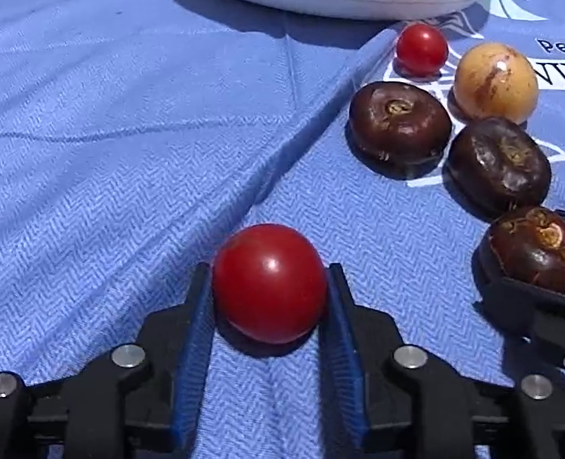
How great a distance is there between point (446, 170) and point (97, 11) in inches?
9.53

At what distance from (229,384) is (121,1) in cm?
26.3

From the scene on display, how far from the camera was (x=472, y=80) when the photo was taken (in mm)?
170

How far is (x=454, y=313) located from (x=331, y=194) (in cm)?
6.1

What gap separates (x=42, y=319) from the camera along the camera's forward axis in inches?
4.64

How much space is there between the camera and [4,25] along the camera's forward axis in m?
0.226

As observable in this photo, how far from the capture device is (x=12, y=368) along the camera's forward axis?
0.345ft

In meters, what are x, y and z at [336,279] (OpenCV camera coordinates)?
(0.015, 0.014, 0.114)

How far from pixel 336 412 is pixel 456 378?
4.5cm

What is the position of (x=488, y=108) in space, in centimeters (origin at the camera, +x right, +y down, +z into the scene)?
(9.3, -5.2, 17.0)

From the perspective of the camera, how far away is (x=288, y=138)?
0.151 metres

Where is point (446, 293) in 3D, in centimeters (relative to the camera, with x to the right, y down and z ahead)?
(5.4, 2.2, 13.3)

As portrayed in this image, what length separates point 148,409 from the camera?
7.1 cm

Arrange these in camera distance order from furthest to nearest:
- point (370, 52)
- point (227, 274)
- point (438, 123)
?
point (370, 52)
point (438, 123)
point (227, 274)

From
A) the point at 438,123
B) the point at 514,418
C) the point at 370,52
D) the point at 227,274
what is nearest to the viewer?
the point at 514,418

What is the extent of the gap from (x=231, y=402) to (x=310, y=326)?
0.100 feet

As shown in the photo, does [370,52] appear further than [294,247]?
Yes

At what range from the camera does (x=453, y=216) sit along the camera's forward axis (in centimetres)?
15.2

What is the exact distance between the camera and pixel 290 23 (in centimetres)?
23.0

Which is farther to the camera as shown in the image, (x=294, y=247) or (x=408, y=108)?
(x=408, y=108)

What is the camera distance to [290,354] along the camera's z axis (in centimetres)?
12.0

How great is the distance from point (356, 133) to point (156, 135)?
8.2cm

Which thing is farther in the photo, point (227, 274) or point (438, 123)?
point (438, 123)
